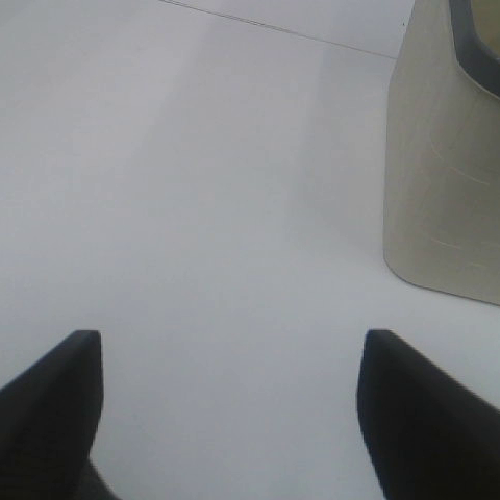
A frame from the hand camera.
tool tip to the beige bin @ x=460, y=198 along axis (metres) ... 0.23
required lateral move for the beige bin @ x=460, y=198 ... right
